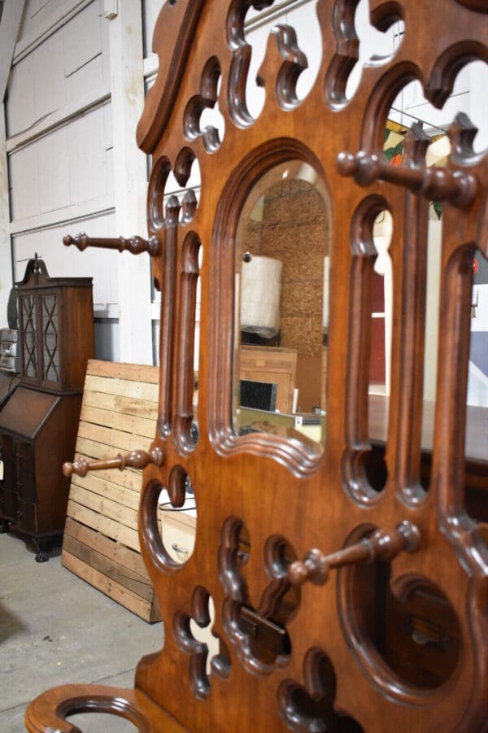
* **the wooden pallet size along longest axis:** 1.08m
